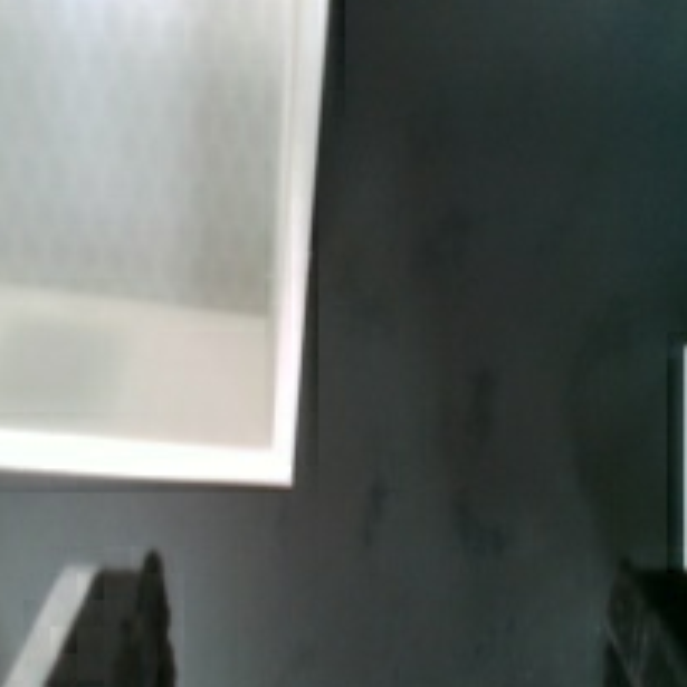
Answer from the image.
Depth to the spot at <574, 92>, please.
[A] 323 millimeters
[B] 68 millimeters
[C] 149 millimeters
-> C
How far off is the spot at <350, 279> from the spot at <574, 92>?
[A] 154 millimeters
[B] 70 millimeters
[C] 337 millimeters
-> B
Compare the spot at <129, 467> with the spot at <72, 246>: which one is closer to the camera?
[A] the spot at <72, 246>
[B] the spot at <129, 467>
-> B
Taking depth into account, what's the distance between the spot at <129, 467> and the spot at <242, 189>?
[A] 15 millimeters
[B] 28 millimeters
[C] 53 millimeters
[D] 8 millimeters
-> C
how far away is the spot at <112, 175> from the camera in this shot
[A] 247 millimeters
[B] 135 millimeters
-> B
Which of the spot at <350, 279> and the spot at <78, 68> is at the greater distance from the camera?
[A] the spot at <78, 68>
[B] the spot at <350, 279>
-> B
